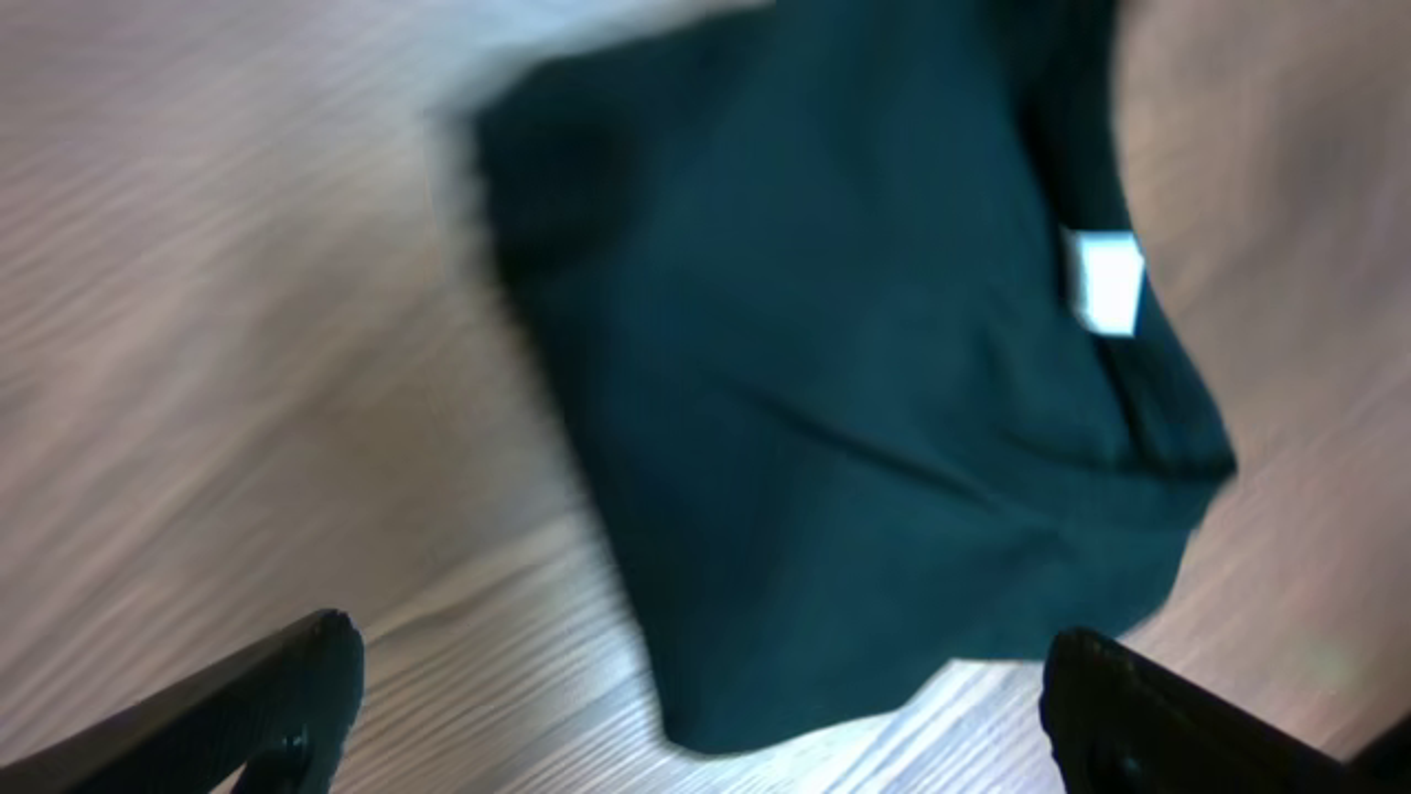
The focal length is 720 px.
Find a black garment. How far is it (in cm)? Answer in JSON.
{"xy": [905, 473], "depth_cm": 27.6}
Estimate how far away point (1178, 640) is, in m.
0.334
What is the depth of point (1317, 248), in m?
0.303
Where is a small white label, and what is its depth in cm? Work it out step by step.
Pixel: (1105, 256)
Endpoints: (1105, 232), (1105, 334)
Apparent span = 334 - 232 = 102 px
True span: about 4.0 cm
Distance = focal length * true span / apparent span = 720 * 4.0 / 102 = 28.2 cm
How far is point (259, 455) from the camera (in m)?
0.223
